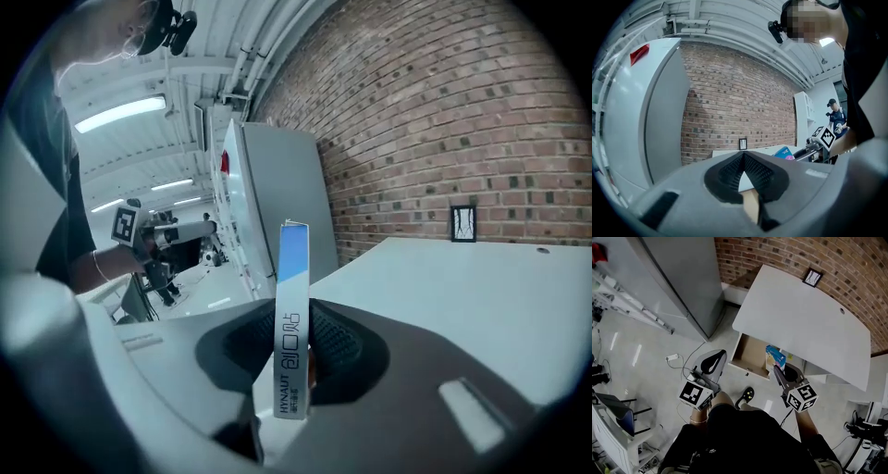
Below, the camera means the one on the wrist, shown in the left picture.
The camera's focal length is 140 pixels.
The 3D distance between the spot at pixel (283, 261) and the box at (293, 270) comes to 1.0 cm.
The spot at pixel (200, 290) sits 207.9 cm from the camera.
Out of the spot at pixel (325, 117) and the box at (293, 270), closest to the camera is the box at (293, 270).
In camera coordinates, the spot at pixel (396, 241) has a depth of 61.8 cm.
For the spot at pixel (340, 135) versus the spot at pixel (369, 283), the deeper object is the spot at pixel (340, 135).
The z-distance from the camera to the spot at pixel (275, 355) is 8.0 cm.
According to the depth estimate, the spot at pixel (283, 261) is 10.1 cm from the camera.
